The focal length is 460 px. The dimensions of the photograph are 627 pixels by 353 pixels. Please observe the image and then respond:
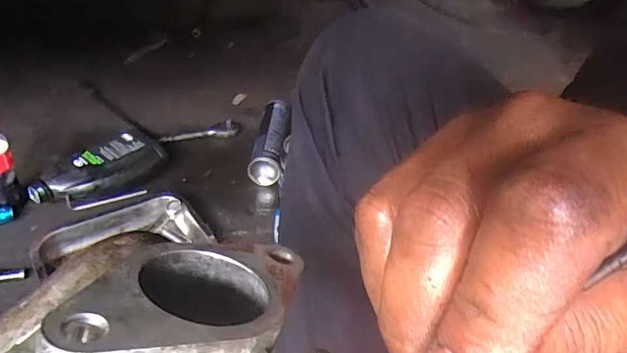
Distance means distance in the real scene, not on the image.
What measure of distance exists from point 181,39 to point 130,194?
0.671 metres

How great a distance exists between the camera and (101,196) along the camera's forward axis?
82.5cm

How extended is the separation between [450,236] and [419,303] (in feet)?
0.061

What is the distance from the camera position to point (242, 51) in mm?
1340

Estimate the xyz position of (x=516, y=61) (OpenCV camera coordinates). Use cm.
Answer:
(76.4, -43.3, 175.5)

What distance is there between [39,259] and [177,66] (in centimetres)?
78.3

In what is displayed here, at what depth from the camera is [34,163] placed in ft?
3.031

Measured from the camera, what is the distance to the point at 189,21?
4.289 ft

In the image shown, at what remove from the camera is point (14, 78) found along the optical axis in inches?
41.68

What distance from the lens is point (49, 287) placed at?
13.3 centimetres

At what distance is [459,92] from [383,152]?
0.251ft

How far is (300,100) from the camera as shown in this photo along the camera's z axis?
0.393 meters

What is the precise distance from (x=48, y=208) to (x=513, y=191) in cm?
87.3

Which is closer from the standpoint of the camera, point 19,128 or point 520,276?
point 520,276

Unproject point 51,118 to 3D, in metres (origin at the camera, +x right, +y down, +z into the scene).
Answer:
(-0.599, -0.132, 1.024)

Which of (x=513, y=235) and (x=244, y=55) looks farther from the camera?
(x=244, y=55)

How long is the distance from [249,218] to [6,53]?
0.770 m

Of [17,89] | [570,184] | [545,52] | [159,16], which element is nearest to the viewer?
[570,184]

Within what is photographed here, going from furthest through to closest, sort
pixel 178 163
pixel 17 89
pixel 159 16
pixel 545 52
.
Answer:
pixel 545 52 > pixel 159 16 > pixel 17 89 > pixel 178 163

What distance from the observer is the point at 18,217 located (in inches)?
30.56

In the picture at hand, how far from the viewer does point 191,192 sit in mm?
888

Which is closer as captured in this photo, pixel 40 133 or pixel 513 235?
pixel 513 235

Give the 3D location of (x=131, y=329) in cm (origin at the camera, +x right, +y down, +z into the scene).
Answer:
(-4.3, 3.6, 10.8)
